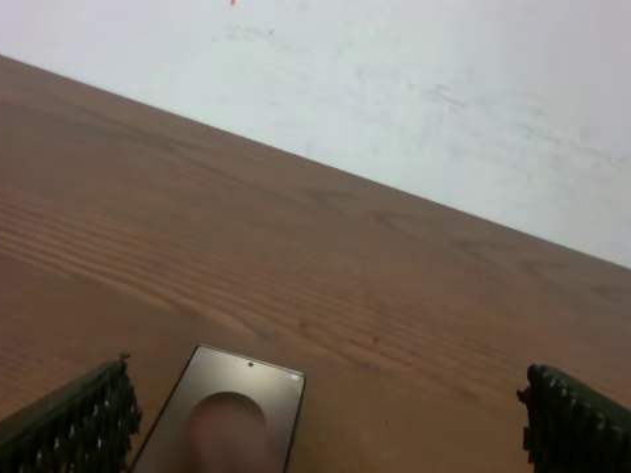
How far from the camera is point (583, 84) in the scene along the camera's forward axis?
0.516 meters

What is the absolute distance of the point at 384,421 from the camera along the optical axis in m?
0.287

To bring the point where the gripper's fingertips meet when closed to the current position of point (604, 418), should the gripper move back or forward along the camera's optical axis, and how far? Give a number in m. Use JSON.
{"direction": "back", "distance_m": 0.029}

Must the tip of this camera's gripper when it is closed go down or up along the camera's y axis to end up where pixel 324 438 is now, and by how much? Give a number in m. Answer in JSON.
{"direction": "down", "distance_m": 0.092}

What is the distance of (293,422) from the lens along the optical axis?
0.261 meters

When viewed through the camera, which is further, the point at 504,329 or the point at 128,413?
the point at 504,329

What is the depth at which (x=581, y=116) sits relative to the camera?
0.534 meters

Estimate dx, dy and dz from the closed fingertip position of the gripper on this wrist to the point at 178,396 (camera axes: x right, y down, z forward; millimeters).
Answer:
(-85, 60, 160)

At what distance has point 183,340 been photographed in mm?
297

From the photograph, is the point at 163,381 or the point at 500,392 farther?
the point at 500,392

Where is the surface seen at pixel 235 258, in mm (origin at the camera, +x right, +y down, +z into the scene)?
(-70, 19, 387)

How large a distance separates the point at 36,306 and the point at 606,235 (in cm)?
69.9

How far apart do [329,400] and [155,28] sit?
0.518m

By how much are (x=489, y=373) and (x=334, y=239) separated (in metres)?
0.201

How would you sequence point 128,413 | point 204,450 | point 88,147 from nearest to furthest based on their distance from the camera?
point 128,413 < point 204,450 < point 88,147

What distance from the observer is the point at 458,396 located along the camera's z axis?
1.058 ft

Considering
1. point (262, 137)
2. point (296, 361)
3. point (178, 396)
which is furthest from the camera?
point (262, 137)

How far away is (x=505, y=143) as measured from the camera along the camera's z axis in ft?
1.860

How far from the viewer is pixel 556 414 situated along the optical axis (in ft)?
0.260

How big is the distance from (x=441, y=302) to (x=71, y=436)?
0.383 metres

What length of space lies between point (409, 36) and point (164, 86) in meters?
0.335

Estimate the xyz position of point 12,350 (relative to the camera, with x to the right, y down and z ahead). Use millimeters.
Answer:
(-178, 67, 259)

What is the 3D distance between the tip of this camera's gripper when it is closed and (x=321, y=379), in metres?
0.217

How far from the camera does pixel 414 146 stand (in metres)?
0.587

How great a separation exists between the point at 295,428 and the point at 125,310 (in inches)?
5.67

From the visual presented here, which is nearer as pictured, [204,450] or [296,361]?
[204,450]

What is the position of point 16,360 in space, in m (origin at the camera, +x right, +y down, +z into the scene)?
(-0.172, 0.072, 0.255)
